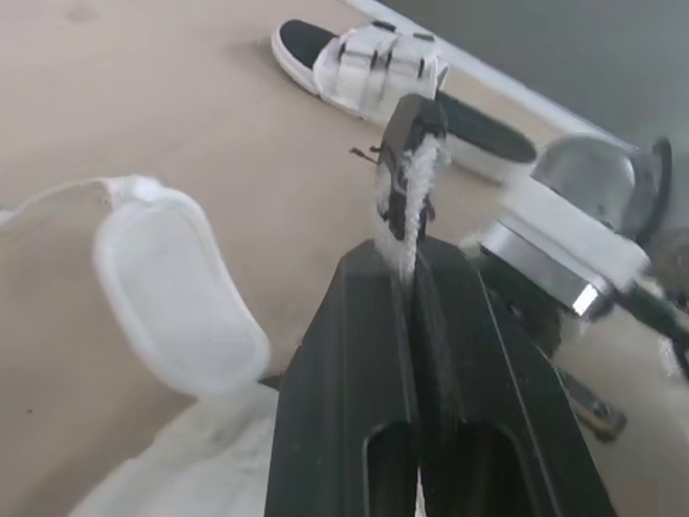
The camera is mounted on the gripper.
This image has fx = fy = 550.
* **Distance (the spot at pixel [636, 205], the strap at [405, 173]) (cm):** 24.4
* **depth at the strap at [405, 173] (cm):** 7.7
* **distance camera to the spot at pixel [318, 80] (cm):** 45.3
* **the spot at pixel [443, 245] z-depth (cm):** 7.9
* **the spot at pixel [416, 286] observed depth (cm):** 7.4
* **range to the spot at pixel [522, 300] (cm):** 23.6
* **Euclidean distance the spot at pixel [318, 80] to the spot at pixel [522, 300] (cm):** 29.0
* **measured depth of the spot at pixel [636, 205] (cm):** 27.7
